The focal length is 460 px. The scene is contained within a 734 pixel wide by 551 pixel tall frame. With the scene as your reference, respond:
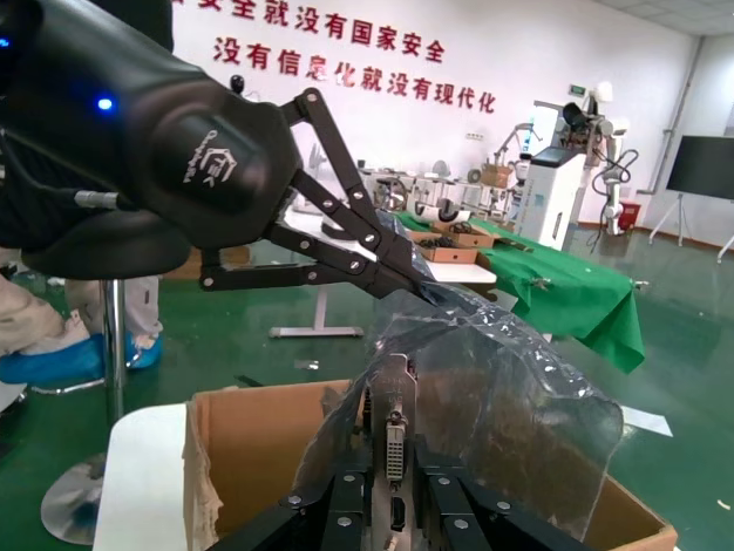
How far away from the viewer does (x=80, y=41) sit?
187 mm

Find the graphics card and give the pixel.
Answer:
(391, 443)

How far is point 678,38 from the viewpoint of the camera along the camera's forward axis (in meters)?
7.649

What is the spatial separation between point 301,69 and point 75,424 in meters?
5.603

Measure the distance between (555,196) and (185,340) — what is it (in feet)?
7.905

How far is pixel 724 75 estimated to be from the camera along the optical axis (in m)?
6.948

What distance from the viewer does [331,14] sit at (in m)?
6.026

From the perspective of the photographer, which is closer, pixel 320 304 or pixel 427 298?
pixel 427 298

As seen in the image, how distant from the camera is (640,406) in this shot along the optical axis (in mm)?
2337

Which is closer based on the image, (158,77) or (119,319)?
(158,77)

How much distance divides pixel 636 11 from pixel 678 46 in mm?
1155

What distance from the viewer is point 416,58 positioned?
258.91 inches

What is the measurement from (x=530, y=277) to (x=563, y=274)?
184 millimetres

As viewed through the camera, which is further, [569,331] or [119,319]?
[569,331]

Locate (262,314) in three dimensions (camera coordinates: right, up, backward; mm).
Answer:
(-642, -241, -2819)

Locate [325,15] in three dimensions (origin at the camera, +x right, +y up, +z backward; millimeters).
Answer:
(-546, 3417, -6012)

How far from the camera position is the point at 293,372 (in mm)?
2206

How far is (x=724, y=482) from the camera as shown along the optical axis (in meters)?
1.815
